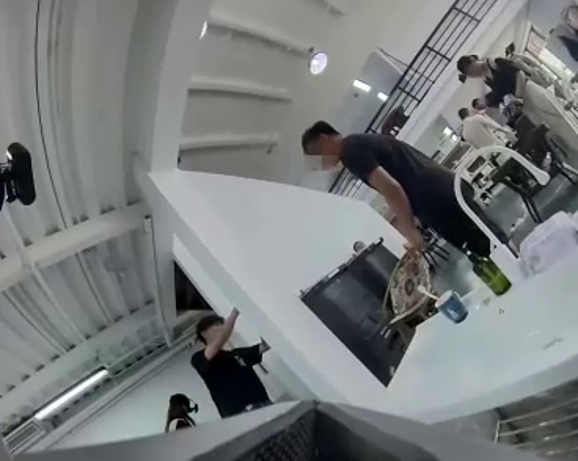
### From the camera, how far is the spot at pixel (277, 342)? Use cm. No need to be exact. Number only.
117

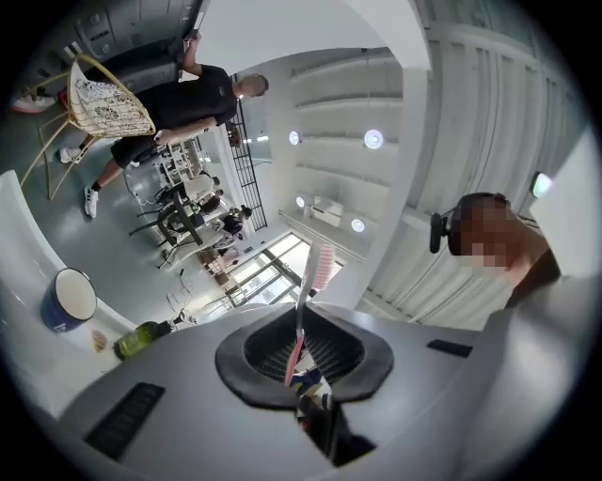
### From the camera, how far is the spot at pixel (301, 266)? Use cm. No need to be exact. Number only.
592

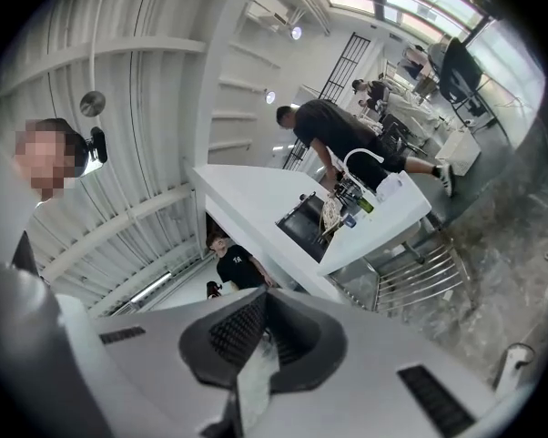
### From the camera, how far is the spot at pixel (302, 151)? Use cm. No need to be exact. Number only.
645

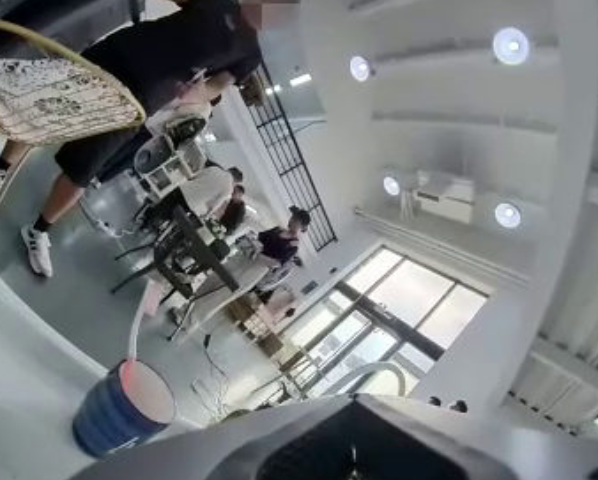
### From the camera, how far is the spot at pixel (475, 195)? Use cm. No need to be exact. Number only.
485

